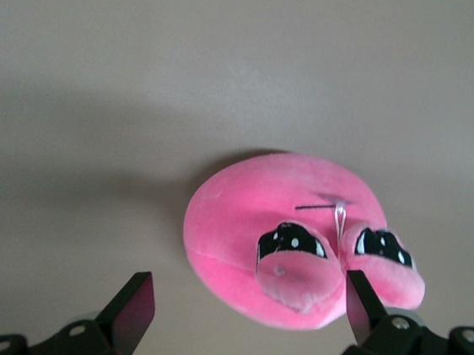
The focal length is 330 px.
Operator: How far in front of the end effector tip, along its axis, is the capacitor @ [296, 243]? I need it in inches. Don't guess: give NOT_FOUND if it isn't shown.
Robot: NOT_FOUND
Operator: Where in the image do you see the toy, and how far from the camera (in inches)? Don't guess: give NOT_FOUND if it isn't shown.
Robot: [278, 233], 8.1 inches
